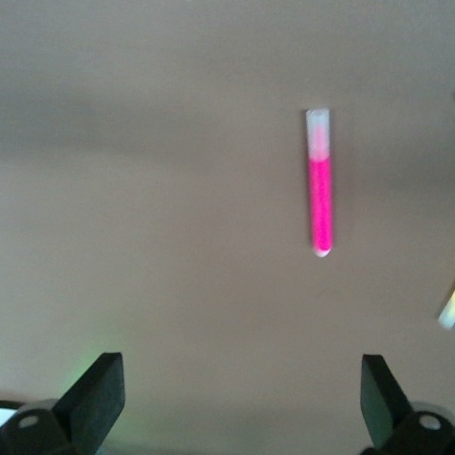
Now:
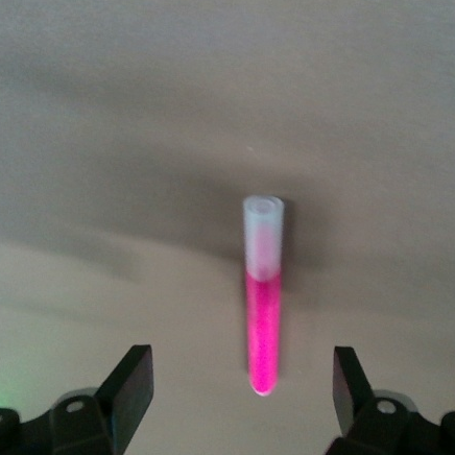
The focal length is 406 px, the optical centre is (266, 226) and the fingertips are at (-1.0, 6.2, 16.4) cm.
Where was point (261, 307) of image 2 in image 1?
[319, 182]
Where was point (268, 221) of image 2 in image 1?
[321, 122]
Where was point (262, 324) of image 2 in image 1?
[321, 194]
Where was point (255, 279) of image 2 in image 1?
[315, 162]
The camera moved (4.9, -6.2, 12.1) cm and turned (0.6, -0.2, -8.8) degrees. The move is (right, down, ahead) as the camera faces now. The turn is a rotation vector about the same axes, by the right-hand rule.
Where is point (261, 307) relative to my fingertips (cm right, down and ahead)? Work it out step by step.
Match in image 1: (319, 182)
Lens distortion: small
With the camera's turn undone = (319, 182) rotated by (-0.6, 0.2, 8.8) degrees = (326, 195)
Shift in y = 195 - 307 = -112 px
Pixels from centre = 195 - 226 = -31 px
Depth = (focal length * move down - pixels from centre * move ahead) / shift = (406 * (-6.2) - (-31) * 12.1) / (-112) = (-2517.2 - (-375.1)) / (-112) = -2142.1 / (-112) = 19.1 cm
Right of the camera = (x - centre x) * depth / focal length = (261 - 266) * 19.1 / 406 = -0.2 cm
Down from the camera = (y - centre y) * depth / focal length = (307 - 226) * 19.1 / 406 = 3.8 cm
From the fingertips = (right, down, depth) - fingertips = (-0.2, 3.8, 19.1) - (-1.0, 6.2, 16.4) = (0.8, -2.4, 2.7) cm
Is that point where the fingertips would close? no
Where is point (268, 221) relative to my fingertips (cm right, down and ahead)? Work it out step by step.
Match in image 1: (321, 122)
Lens distortion: small
With the camera's turn undone = (321, 122) rotated by (-0.6, 0.2, 8.8) degrees = (337, 136)
Shift in y = 136 - 221 = -85 px
Pixels from centre = 136 - 226 = -90 px
Depth = (focal length * move down - pixels from centre * move ahead) / shift = (406 * (-6.2) - (-90) * 12.1) / (-85) = (-2517.2 - (-1089)) / (-85) = -1428.2 / (-85) = 16.8 cm
Right of the camera = (x - centre x) * depth / focal length = (268 - 266) * 16.8 / 406 = 0.1 cm
Down from the camera = (y - centre y) * depth / focal length = (221 - 226) * 16.8 / 406 = -0.2 cm
From the fingertips = (right, down, depth) - fingertips = (0.1, -0.2, 16.8) - (-1.0, 6.2, 16.4) = (1.1, -6.4, 0.4) cm
Is that point where the fingertips would close? no
